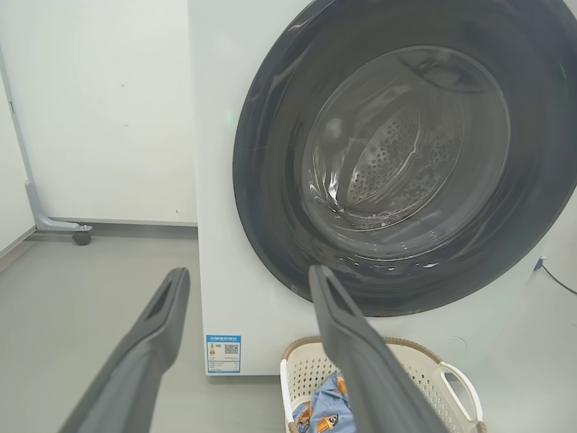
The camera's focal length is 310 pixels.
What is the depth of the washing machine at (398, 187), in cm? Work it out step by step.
True span: about 53.4 cm
Edge pixels: (196, 187), (574, 187)
Apparent span = 574 - 196 = 378 px
Distance from the camera = focal length * true span / apparent span = 310 * 53.4 / 378 = 43.8 cm
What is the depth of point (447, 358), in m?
0.630
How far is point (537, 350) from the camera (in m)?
0.761
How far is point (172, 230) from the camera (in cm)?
122.9
